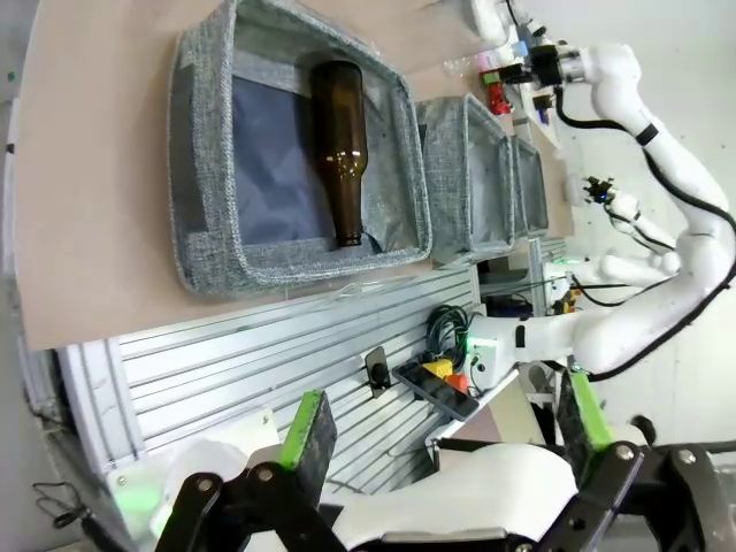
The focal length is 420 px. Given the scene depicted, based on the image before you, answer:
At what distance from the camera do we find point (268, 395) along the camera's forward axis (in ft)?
1.763

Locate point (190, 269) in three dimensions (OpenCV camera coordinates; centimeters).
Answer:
(-13.2, -0.9, 29.1)

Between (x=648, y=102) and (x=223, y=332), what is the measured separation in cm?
335.1

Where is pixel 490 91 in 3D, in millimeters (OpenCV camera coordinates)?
(306, -480, 942)

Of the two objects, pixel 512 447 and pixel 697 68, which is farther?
pixel 697 68

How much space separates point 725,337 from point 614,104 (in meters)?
3.098

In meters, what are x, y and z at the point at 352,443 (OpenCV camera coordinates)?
(-0.027, 0.272, 0.669)

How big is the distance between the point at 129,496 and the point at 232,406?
17.8 cm

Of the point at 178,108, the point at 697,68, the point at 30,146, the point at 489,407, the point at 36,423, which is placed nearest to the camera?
the point at 30,146

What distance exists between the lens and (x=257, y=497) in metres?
0.089

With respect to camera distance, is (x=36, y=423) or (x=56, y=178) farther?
(x=36, y=423)

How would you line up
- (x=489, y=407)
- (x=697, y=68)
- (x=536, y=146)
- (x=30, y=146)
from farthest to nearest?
(x=697, y=68) → (x=536, y=146) → (x=489, y=407) → (x=30, y=146)

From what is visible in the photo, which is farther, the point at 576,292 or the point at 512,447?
the point at 576,292

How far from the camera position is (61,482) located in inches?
28.19

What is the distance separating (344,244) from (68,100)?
0.954 feet

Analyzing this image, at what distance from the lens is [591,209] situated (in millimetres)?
2911

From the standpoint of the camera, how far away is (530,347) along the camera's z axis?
3.127ft

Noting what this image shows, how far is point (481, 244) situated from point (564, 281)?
1.521 metres

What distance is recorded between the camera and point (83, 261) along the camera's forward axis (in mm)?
235

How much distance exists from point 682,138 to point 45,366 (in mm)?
3698

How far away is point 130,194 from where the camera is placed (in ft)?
0.872

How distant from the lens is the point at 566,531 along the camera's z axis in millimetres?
66

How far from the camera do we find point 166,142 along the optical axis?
0.949 ft
